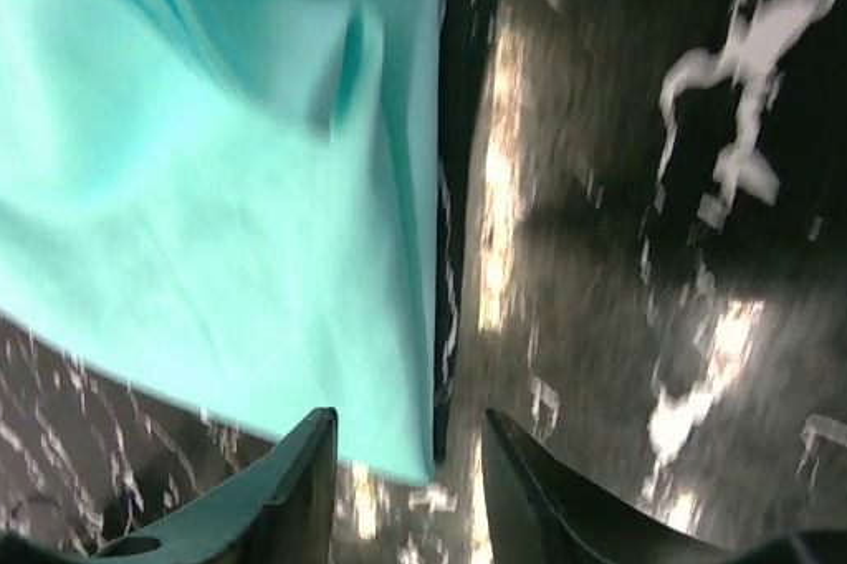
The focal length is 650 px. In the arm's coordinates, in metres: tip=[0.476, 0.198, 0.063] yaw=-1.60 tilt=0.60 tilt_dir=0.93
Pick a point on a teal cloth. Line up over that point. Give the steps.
Teal cloth: at (171, 129)
Where the gripper would land: (496, 319)
Gap right in the picture ≈ -0.088 m
Gap up in the picture ≈ 0.050 m
Picture right, in the arm's axes = (cos(yaw), sin(yaw)) = (cos(-1.60), sin(-1.60)) = (-0.029, -1.000)
Picture up, in the arm's axes = (-sin(yaw), cos(yaw)) = (1.000, -0.029)
Move = gap right × picture right + gap up × picture up = -0.088 × (-0.029, -1.000) + 0.050 × (1.000, -0.029) = (0.053, 0.087) m
Goal = tip + move = (0.476, 0.198) + (0.053, 0.087) = (0.529, 0.285) m
Distance to move = √(0.053² + 0.087²) = 0.102 m
Lined up before the move (within 0.02 m)? 0.102 ≥ 0.02, so no
